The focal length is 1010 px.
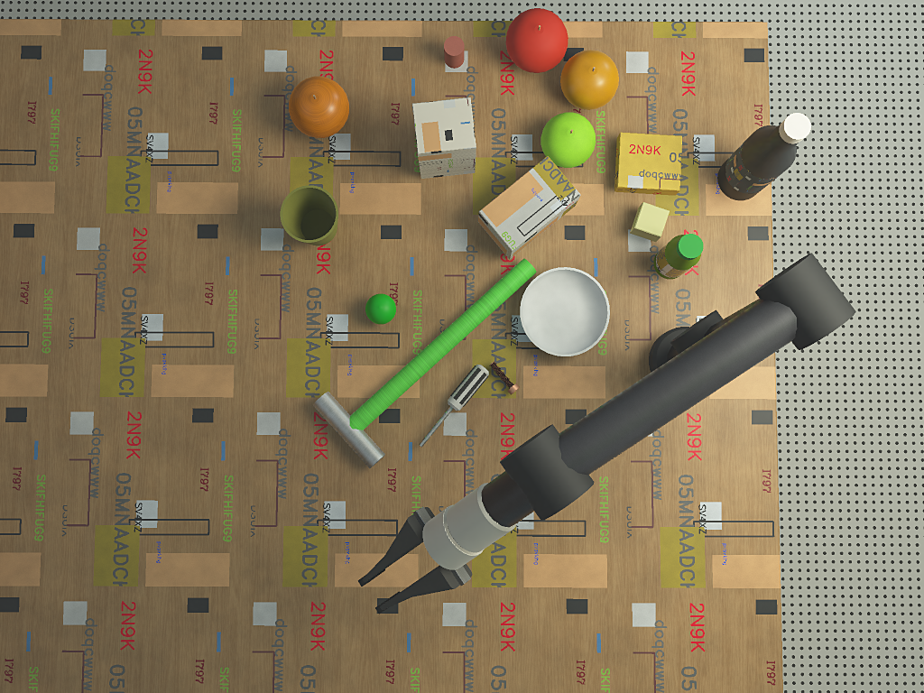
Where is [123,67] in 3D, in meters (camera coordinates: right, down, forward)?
(-0.455, -0.375, 1.362)

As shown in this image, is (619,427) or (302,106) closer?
(619,427)

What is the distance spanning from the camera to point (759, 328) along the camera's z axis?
0.97m

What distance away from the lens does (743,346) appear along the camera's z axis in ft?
3.17

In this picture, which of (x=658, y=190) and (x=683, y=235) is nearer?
(x=683, y=235)

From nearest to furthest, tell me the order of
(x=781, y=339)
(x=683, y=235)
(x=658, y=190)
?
(x=781, y=339) < (x=683, y=235) < (x=658, y=190)

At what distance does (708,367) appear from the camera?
0.97 metres

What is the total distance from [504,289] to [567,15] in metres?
0.95

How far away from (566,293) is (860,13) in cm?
114.0

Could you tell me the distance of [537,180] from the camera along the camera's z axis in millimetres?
1284

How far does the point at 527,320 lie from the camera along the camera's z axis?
1316mm

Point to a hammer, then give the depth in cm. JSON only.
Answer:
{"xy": [416, 368], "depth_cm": 130.2}

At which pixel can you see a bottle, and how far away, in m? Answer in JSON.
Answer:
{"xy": [762, 158], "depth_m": 1.192}

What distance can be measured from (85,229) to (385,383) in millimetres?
450

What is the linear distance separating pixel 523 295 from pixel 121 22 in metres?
0.66

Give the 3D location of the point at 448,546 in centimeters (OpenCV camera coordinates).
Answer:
(-1.4, 20.7, 104.8)

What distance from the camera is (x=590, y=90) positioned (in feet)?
4.25

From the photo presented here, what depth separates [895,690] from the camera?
6.308 ft

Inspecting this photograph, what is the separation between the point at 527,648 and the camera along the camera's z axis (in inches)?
51.05
